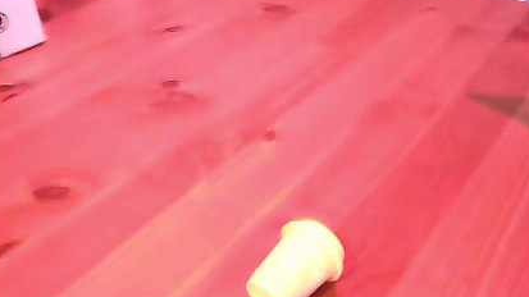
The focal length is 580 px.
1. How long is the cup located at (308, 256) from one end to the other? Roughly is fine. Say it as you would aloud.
five centimetres
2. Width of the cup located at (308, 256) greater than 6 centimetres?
no
